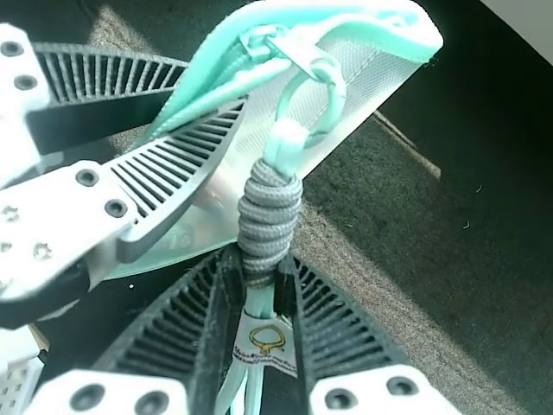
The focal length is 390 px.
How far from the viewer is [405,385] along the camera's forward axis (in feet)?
0.25

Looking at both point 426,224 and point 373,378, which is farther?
point 426,224

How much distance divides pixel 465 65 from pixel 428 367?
293 millimetres

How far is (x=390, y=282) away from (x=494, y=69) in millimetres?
246

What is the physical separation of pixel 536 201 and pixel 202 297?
370 millimetres

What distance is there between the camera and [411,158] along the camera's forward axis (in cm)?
36.8

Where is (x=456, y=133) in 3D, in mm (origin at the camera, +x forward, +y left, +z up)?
(379, -162, 72)

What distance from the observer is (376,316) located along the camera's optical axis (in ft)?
1.08

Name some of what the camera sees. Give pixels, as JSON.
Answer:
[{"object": "pouch", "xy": [371, 65]}]

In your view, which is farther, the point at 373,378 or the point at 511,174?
the point at 511,174

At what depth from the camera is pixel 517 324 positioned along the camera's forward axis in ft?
1.12

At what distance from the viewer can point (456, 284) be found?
34.5cm

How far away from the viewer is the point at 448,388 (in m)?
0.32

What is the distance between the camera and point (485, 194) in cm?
36.7

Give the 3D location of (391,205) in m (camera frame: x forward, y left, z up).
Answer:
(0.355, -0.093, 0.002)

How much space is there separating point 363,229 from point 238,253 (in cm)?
23.2

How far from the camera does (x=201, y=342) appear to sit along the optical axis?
9.1cm
